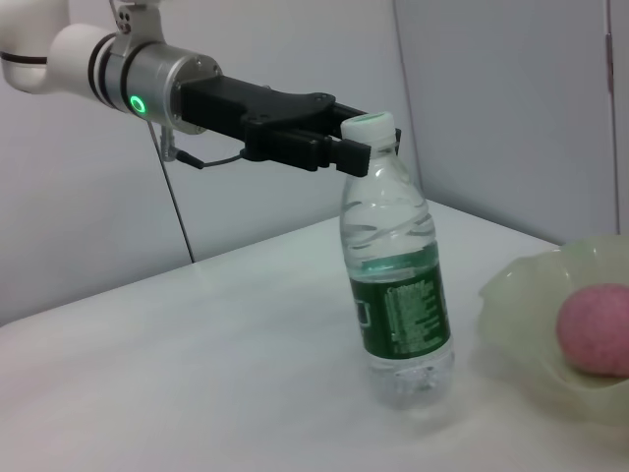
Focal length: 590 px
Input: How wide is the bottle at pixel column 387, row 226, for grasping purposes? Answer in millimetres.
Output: The bottle at pixel column 387, row 226 measures 59mm across.
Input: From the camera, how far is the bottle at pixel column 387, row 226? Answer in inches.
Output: The depth of the bottle at pixel column 387, row 226 is 14.7in.
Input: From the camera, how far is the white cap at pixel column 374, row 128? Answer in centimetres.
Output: The white cap at pixel column 374, row 128 sits 36.5cm from the camera.
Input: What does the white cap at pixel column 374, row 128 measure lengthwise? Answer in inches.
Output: In the real world, the longest dimension of the white cap at pixel column 374, row 128 is about 1.3in.
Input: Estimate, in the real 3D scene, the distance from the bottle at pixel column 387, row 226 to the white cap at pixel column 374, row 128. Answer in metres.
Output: The straight-line distance between the bottle at pixel column 387, row 226 and the white cap at pixel column 374, row 128 is 0.061m.
